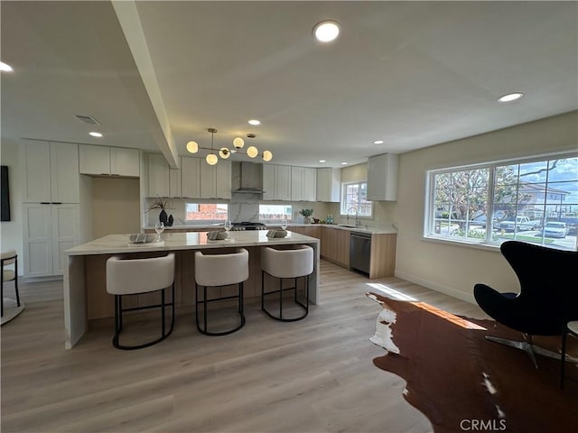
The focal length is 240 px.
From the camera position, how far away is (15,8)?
4.00 feet

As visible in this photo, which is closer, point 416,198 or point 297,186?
point 416,198

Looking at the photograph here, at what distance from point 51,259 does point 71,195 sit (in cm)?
112

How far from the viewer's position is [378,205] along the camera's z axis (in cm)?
525

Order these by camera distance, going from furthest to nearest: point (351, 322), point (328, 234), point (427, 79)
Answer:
1. point (328, 234)
2. point (351, 322)
3. point (427, 79)

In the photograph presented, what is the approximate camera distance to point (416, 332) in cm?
254

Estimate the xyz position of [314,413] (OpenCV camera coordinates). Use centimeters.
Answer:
(17, 128, 155)

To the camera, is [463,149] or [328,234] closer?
[463,149]

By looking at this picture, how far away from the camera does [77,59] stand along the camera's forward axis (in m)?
1.67

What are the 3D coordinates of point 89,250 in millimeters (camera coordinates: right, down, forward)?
(-1823, 310, 2195)

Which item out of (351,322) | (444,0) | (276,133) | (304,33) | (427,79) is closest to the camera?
(444,0)

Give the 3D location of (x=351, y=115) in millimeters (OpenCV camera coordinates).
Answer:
(722, -1168, 2758)

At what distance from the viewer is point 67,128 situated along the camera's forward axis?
333 centimetres

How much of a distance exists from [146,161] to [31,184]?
175 centimetres

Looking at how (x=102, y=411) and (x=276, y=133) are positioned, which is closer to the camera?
(x=102, y=411)

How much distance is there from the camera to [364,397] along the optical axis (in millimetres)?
1691

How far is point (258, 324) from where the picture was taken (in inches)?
106

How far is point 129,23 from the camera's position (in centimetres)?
123

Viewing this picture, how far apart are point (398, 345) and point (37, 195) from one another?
5.67m

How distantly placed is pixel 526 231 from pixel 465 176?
43.2 inches

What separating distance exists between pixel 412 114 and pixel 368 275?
116 inches

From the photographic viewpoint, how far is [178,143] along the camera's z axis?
13.6 feet

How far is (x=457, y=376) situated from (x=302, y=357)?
1.22 metres
